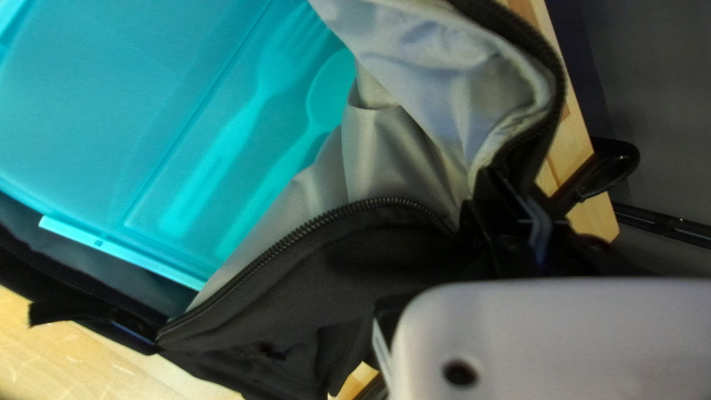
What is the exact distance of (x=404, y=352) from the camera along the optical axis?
8.0 centimetres

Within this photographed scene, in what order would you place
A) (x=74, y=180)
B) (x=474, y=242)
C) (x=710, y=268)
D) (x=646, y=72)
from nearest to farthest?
(x=474, y=242), (x=74, y=180), (x=646, y=72), (x=710, y=268)

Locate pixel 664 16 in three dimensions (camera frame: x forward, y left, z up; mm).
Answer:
(481, -393, 220)

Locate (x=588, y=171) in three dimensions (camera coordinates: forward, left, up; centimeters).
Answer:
(48.4, -30.0, 2.8)

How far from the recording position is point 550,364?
0.07 metres

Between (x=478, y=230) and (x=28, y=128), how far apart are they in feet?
0.74

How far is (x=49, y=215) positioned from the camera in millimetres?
216

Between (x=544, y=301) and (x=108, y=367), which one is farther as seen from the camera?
(x=108, y=367)

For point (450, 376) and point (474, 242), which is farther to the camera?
point (474, 242)

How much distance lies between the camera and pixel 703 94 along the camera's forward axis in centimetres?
50.8

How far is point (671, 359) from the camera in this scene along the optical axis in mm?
66

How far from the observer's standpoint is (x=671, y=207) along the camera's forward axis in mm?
660

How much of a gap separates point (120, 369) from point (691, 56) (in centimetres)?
71.5

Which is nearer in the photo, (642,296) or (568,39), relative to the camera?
(642,296)

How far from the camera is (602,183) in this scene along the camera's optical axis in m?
0.47

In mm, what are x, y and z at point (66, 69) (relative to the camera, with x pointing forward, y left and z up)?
(199, 144, 64)

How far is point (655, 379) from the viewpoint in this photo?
6.2 centimetres

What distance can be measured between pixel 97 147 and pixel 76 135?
0.036 feet

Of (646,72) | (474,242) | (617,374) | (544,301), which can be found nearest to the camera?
(617,374)

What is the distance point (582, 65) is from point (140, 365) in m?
0.69

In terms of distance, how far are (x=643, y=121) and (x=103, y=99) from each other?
2.284 ft

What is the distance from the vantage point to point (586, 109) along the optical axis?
0.64m
